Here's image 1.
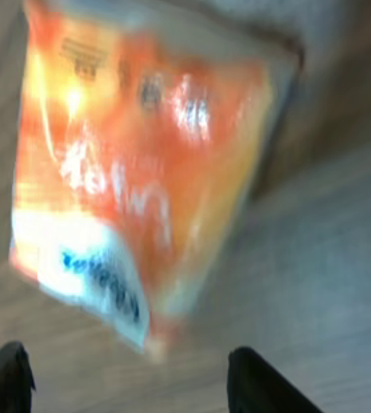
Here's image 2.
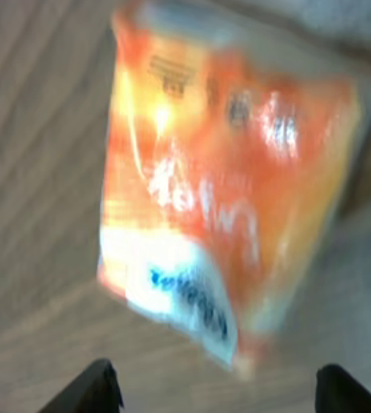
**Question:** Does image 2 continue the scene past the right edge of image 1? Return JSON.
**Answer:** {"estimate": "no"}

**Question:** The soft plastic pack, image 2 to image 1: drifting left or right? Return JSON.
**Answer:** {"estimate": "left"}

